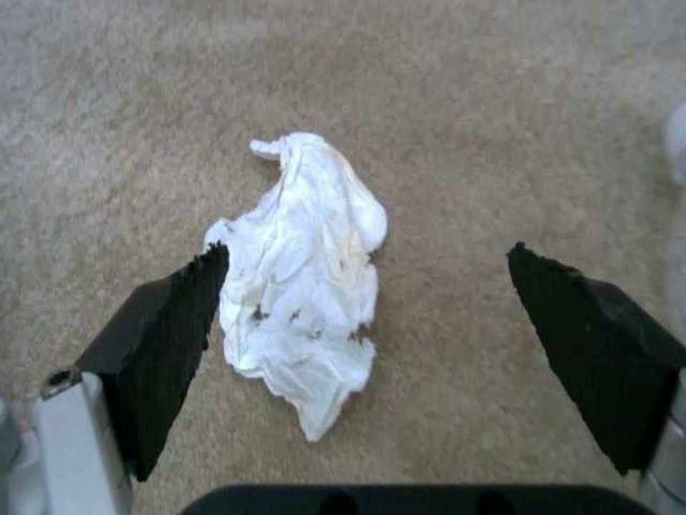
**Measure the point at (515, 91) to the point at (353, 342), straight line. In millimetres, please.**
Roughly 149 millimetres.

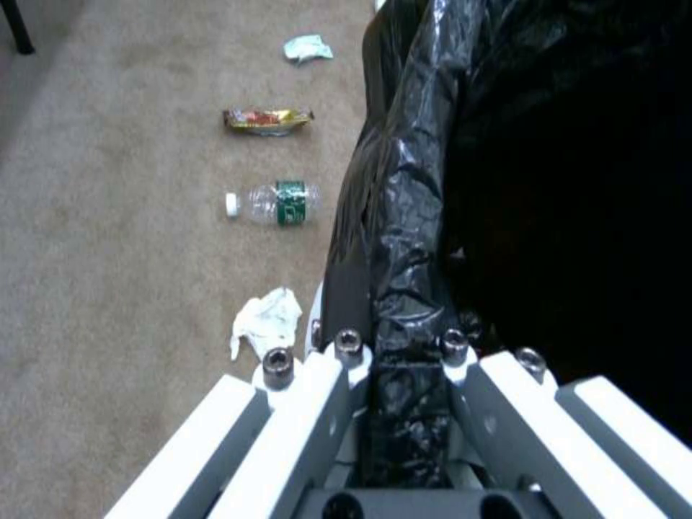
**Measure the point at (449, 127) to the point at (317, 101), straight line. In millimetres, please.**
Roughly 823 millimetres.

